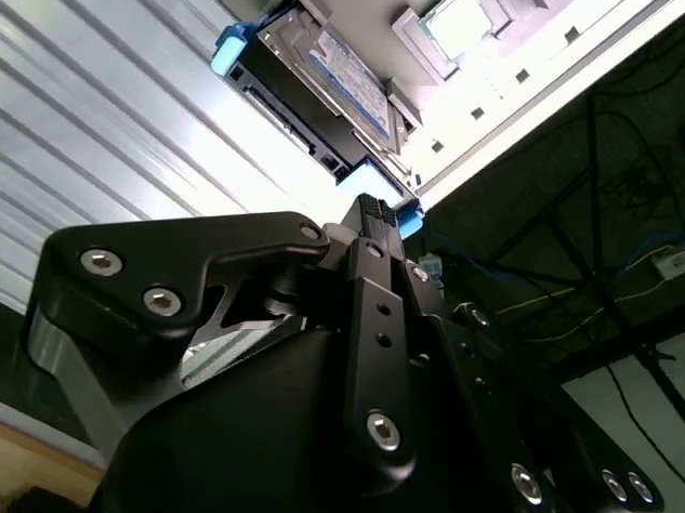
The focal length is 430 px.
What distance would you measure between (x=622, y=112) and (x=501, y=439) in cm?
133.7

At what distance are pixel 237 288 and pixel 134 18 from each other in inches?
11.87

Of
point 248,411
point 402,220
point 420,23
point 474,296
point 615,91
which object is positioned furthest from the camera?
point 474,296

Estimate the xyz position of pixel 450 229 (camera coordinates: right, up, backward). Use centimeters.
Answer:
(34.0, 8.3, -134.4)

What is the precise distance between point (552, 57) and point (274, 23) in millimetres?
220

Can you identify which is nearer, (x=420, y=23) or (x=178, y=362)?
(x=178, y=362)

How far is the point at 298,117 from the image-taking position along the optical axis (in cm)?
18.7

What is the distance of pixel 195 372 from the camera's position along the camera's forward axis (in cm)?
52.6

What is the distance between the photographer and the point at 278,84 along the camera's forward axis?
0.586 ft

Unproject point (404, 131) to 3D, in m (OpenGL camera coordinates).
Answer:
(0.041, 0.083, -0.283)

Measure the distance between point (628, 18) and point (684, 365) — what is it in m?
1.465

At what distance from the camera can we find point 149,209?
1.302 feet

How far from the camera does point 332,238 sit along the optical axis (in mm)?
130

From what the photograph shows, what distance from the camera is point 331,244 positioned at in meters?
0.126

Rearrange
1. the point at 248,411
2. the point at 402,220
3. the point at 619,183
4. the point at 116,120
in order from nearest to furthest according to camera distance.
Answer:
the point at 248,411 < the point at 402,220 < the point at 116,120 < the point at 619,183

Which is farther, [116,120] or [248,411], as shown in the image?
[116,120]

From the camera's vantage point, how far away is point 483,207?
1.292 m

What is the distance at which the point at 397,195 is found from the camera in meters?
0.202

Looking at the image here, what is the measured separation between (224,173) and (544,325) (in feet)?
4.807

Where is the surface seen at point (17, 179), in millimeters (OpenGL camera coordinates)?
(-295, 70, -385)

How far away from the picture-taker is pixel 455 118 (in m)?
0.336

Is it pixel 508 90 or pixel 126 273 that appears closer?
pixel 126 273

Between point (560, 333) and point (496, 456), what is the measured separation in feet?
5.564
